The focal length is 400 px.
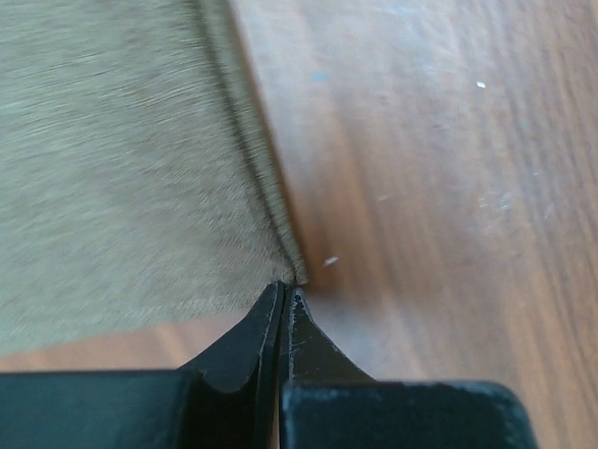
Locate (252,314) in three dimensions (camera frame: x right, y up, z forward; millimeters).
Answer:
(-13, -25, 112)

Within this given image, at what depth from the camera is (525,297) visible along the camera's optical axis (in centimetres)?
14.3

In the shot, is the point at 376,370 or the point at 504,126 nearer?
the point at 504,126

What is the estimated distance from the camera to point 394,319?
0.503 feet

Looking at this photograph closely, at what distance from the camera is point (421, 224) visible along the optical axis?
0.142 metres

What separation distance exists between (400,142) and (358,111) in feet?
0.058

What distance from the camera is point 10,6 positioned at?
5.70 inches

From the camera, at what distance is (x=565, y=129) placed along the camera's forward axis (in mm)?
127

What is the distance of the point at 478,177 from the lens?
0.135 meters

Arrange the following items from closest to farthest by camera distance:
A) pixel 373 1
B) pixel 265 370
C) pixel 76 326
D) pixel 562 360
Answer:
1. pixel 265 370
2. pixel 373 1
3. pixel 562 360
4. pixel 76 326

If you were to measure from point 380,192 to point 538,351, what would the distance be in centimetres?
8.7

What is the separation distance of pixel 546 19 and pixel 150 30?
13.0cm

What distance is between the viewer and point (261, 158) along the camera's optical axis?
0.145 metres

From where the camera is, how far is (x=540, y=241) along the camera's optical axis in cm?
13.7

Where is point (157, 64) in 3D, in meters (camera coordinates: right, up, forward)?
(-0.050, 0.057, 0.142)

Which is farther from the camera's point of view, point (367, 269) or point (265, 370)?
point (367, 269)

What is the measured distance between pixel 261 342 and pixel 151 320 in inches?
3.89

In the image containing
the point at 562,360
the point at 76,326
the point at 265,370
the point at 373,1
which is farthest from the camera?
the point at 76,326

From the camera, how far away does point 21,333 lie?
18.4cm

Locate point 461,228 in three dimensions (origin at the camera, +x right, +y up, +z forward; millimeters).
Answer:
(58, -1, 140)

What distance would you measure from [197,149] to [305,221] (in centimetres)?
4.8

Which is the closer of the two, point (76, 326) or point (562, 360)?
point (562, 360)

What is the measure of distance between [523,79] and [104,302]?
18.2 centimetres
